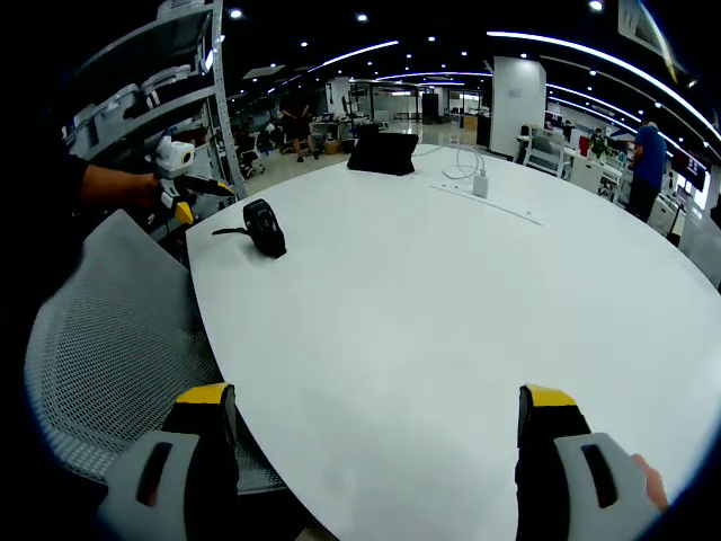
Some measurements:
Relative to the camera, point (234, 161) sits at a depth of 94.5 cm.
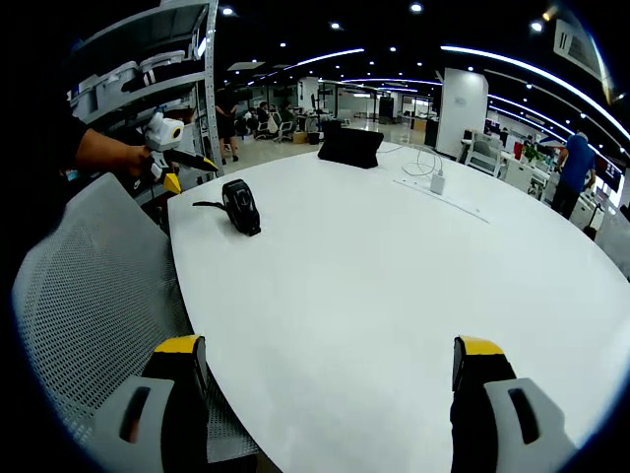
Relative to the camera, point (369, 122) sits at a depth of 515.2 cm.
